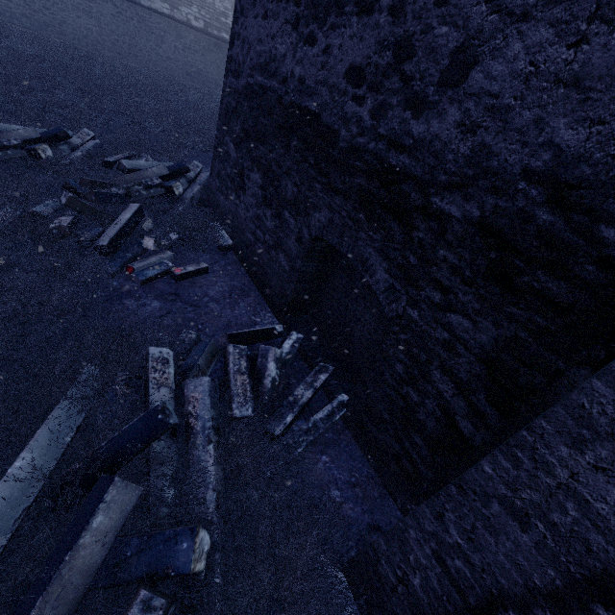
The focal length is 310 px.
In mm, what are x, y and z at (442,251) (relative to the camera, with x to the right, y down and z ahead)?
(946, -394, 2154)

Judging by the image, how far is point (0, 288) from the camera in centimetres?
272

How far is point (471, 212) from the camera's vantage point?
1.97 m

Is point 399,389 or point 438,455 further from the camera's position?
point 399,389

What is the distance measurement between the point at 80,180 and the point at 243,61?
289 centimetres

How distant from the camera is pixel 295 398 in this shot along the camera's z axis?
10.2ft

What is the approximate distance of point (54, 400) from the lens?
2.09 metres

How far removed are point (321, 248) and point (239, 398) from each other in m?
1.88

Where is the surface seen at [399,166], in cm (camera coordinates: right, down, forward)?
(71, -109, 237)

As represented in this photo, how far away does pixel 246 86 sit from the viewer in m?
4.31

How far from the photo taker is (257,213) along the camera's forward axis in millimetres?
4387

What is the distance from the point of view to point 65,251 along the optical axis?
11.8 ft

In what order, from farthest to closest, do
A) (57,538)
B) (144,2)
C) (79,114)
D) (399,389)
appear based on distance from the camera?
(144,2) → (79,114) → (399,389) → (57,538)

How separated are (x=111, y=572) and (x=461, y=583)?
5.67ft

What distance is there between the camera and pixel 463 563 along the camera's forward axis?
53.6 inches

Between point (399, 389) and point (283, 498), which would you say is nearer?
point (283, 498)

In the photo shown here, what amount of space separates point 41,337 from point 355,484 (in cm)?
295

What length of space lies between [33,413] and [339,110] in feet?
11.2

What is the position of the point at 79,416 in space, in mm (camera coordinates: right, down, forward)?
(-1583, 756, 2133)

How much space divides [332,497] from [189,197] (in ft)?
17.1

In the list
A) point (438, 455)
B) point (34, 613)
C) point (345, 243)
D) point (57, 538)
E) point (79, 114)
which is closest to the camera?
point (34, 613)

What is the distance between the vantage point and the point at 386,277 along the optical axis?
2.58 meters

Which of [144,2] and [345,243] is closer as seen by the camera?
[345,243]
